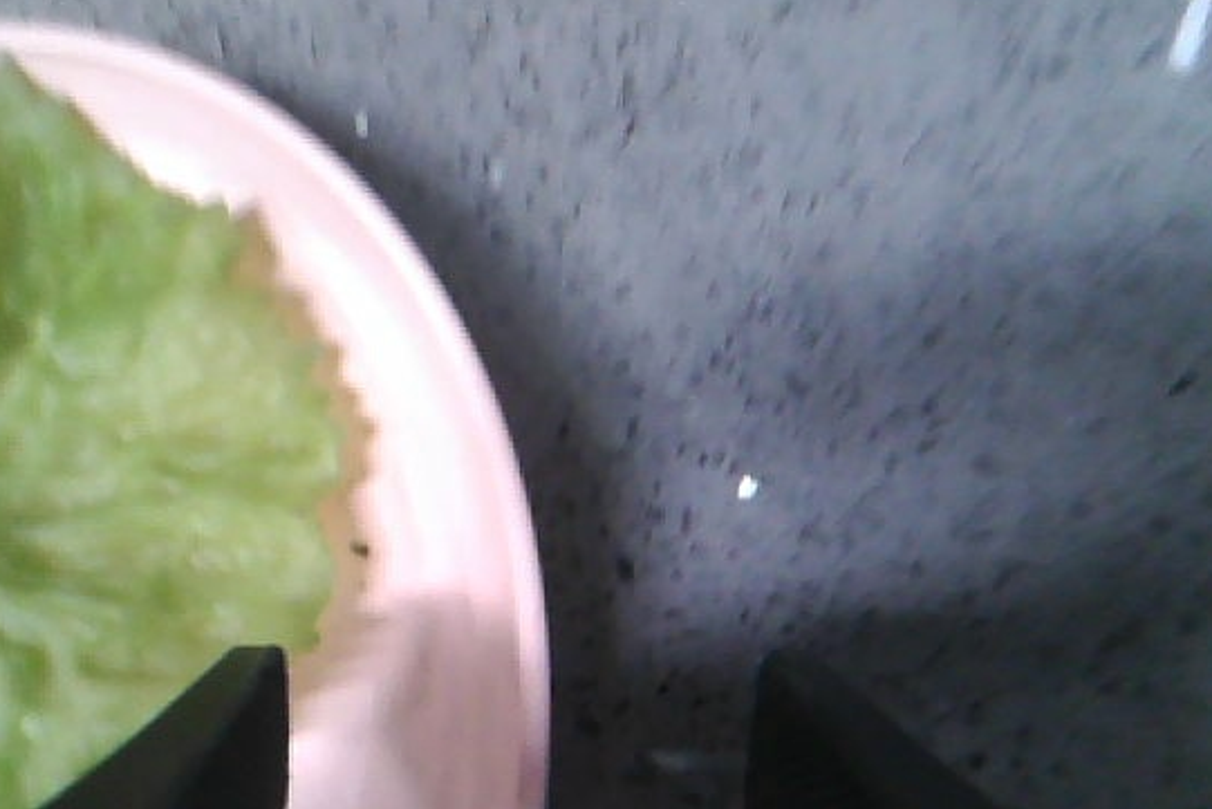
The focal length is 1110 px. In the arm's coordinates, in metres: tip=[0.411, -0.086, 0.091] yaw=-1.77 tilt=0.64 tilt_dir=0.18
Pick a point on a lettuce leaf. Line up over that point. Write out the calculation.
Lettuce leaf: at (36, 467)
Where the gripper would land: (532, 734)
Offset right in the image ≈ -0.072 m
Offset up in the image ≈ 0.034 m
Image right, in the arm's axes = (cos(yaw), sin(yaw)) = (cos(-1.77), sin(-1.77)) = (-0.198, -0.980)
Image up, in the arm's axes = (-sin(yaw), cos(yaw)) = (0.980, -0.198)
Move = offset right * image right + offset up * image up = -0.072 * (-0.198, -0.980) + 0.034 * (0.980, -0.198) = (0.048, 0.064) m
New position = tip + move = (0.411, -0.086) + (0.048, 0.064) = (0.459, -0.022) m
Length of the move = sqrt(0.048^2 + 0.064^2) = 0.080 m
Lined up before moving (within 0.02 m)? 0.080 >= 0.02, so no
